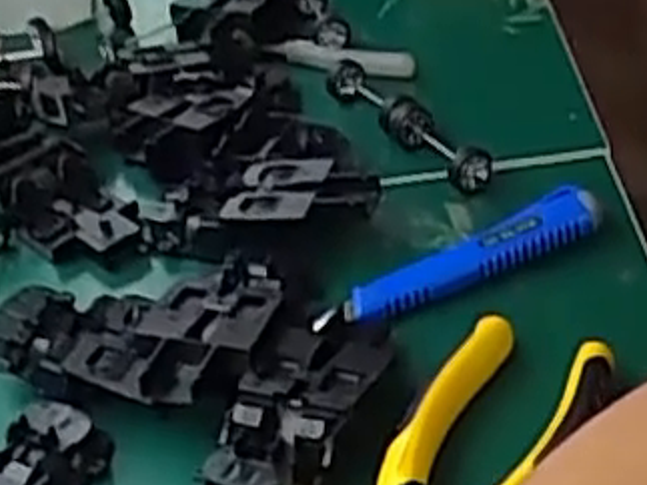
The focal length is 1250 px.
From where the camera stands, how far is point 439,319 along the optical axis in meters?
0.468

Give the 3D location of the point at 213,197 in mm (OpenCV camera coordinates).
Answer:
(-45, -18, 523)

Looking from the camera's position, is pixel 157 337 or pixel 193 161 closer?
pixel 157 337

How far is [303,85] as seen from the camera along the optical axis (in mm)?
609

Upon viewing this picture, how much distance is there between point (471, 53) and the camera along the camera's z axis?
2.164 ft

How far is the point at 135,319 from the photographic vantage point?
18.19 inches

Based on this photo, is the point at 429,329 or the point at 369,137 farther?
the point at 369,137

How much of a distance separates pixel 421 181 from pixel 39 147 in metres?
0.168

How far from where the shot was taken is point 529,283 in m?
0.476

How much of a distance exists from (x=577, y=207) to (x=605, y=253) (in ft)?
0.070

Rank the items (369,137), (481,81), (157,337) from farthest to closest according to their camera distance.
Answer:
(481,81) > (369,137) > (157,337)

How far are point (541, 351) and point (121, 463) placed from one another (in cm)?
15.4

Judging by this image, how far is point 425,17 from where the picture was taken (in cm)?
65.9

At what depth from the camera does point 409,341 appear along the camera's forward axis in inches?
18.17

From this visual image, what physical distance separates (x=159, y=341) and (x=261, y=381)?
0.041 m

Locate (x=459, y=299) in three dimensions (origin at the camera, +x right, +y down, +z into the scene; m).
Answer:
(0.052, 0.022, 0.474)

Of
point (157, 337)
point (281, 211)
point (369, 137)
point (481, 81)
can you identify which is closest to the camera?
point (157, 337)

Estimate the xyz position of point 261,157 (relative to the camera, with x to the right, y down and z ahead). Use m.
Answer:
(-0.026, -0.036, 0.535)

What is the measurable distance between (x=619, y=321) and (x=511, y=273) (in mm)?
48

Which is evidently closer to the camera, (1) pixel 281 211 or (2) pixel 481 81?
(1) pixel 281 211

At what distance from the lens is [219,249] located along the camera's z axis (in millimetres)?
514

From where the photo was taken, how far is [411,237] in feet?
1.690

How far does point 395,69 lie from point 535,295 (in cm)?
18.0
